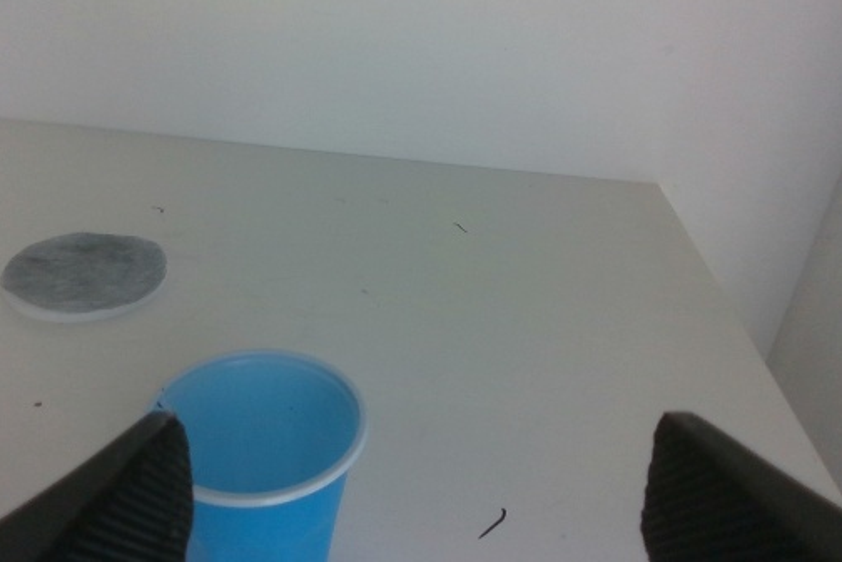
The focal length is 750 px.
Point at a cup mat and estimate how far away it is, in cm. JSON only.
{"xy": [84, 275], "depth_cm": 43.7}
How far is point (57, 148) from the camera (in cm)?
61.0
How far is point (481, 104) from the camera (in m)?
0.616
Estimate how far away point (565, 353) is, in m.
0.411
